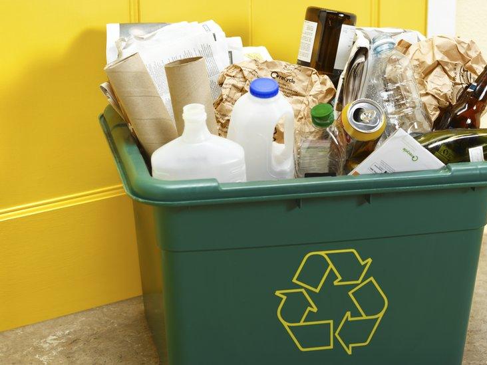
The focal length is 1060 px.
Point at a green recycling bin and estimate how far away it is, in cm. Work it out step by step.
Pixel: (309, 262)
Edges: (140, 259), (476, 266)
Size in pixels = √((476 − 140)² + (266 − 259)²) = 336 px
True size ≈ 42.8 cm
Depth = focal length × true size / size in pixels = 1060 × 42.8 / 336 = 135.0 cm
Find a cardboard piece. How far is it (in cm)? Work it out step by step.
Pixel: (141, 102)
Edges: (120, 60), (161, 145)
Size in pixels = √((161 − 120)² + (145 − 60)²) = 94 px
True size ≈ 12.4 cm
Depth = focal length × true size / size in pixels = 1060 × 12.4 / 94 = 139.8 cm
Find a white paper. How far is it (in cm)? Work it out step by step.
Pixel: (173, 49)
Edges: (106, 42), (238, 56)
Size in pixels = √((238 − 106)² + (56 − 42)²) = 133 px
True size ≈ 19.1 cm
Depth = focal length × true size / size in pixels = 1060 × 19.1 / 133 = 152.2 cm
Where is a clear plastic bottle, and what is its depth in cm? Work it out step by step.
Pixel: (395, 88)
Edges: (375, 36), (412, 133)
Size in pixels = √((412 − 375)² + (133 − 36)²) = 104 px
True size ≈ 14.7 cm
Depth = focal length × true size / size in pixels = 1060 × 14.7 / 104 = 149.8 cm
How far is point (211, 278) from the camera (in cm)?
131.5
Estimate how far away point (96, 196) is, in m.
1.680
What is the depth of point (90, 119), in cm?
164.2
